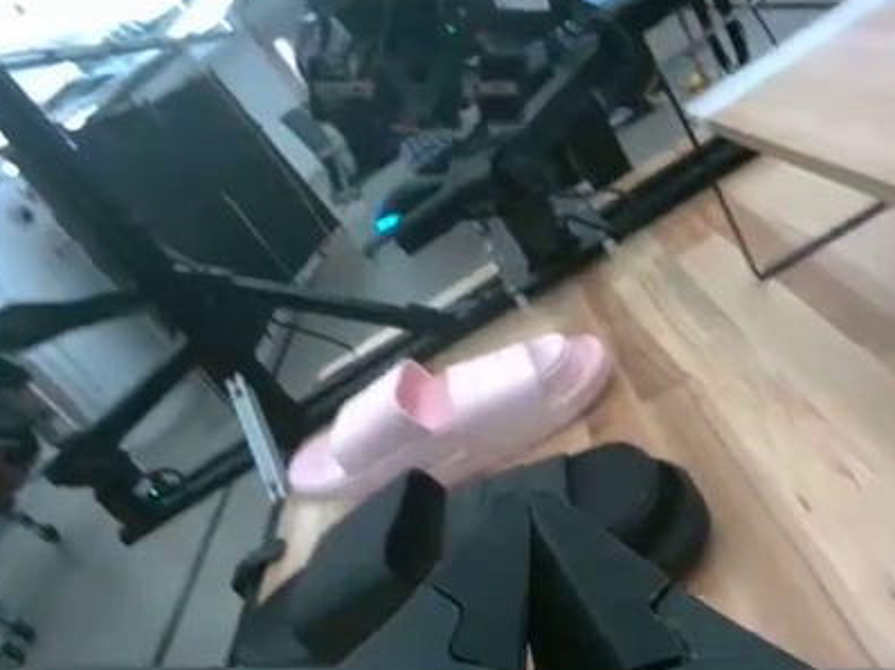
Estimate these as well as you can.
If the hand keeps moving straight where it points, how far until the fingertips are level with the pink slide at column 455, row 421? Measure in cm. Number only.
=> 41.6
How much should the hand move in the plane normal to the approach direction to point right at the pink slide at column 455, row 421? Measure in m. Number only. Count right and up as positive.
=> (-0.010, -0.160)
